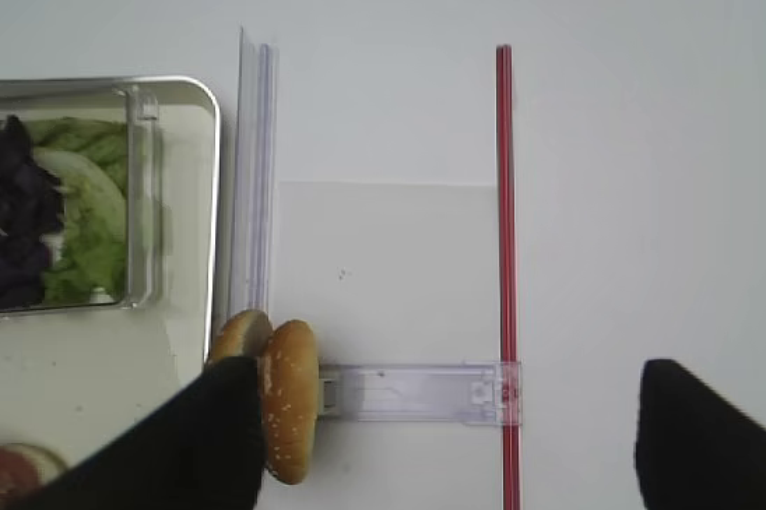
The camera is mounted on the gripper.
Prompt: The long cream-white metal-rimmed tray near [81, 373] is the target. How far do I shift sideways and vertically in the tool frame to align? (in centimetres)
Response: Left 23.4 centimetres; down 17.8 centimetres

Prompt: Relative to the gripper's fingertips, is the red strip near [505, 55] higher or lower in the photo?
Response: Higher

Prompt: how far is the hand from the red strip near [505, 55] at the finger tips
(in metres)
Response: About 0.377 metres

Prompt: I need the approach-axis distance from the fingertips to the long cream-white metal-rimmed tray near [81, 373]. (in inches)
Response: About 10.9 inches

